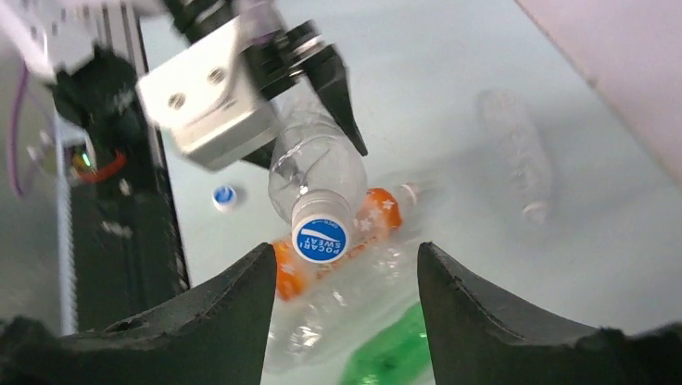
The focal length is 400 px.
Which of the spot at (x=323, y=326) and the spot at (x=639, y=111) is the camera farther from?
the spot at (x=639, y=111)
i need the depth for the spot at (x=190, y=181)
about 0.536 metres
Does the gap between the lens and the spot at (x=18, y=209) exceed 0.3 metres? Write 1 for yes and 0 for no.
1
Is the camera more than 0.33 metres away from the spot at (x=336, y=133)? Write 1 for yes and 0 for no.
0
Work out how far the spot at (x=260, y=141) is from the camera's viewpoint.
about 0.170 metres
